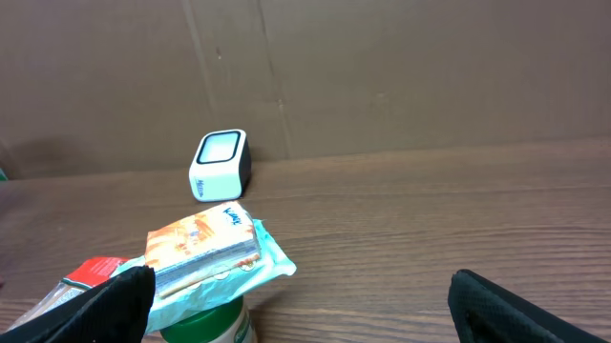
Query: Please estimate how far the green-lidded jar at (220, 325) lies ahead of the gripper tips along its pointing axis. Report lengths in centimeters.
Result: Looks like 8.2 centimeters.
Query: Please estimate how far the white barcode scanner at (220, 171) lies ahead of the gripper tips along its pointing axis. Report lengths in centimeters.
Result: Looks like 38.9 centimeters.
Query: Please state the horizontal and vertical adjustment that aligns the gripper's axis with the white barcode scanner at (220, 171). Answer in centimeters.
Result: It's 13.9 centimeters to the left and 14.1 centimeters down.
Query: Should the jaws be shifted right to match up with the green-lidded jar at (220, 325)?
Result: no
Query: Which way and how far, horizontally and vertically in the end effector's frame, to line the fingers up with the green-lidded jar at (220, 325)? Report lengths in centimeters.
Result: To center the green-lidded jar at (220, 325) on the tool axis, the gripper moves 6.0 centimeters to the left and 12.1 centimeters down.
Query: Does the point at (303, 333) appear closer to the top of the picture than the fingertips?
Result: No.
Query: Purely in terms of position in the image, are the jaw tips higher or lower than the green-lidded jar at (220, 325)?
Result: The jaw tips are higher in the image.
